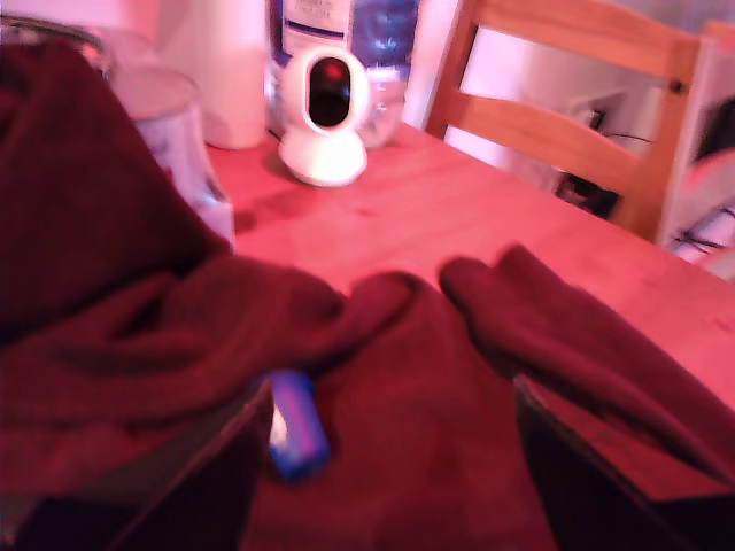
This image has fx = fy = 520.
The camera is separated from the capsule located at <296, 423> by 24.1 centimeters.
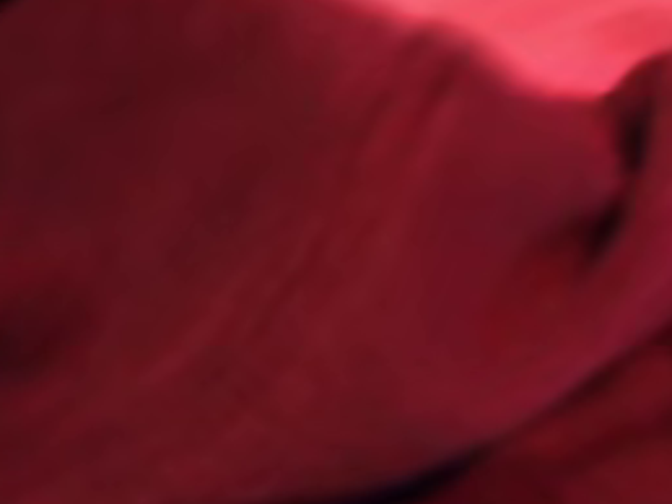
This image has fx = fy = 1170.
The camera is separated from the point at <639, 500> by 17.4 centimeters.
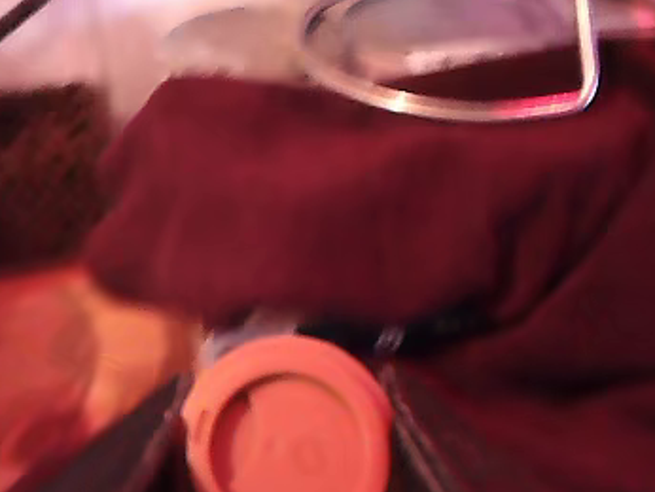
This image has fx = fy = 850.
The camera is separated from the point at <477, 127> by 36.7 centimeters.
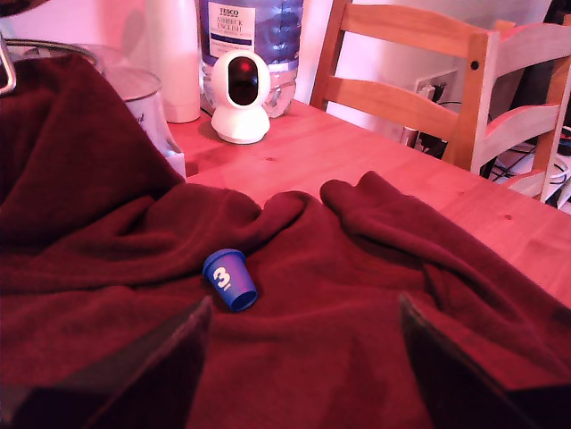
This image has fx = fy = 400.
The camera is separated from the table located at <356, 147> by 60.3 centimeters.
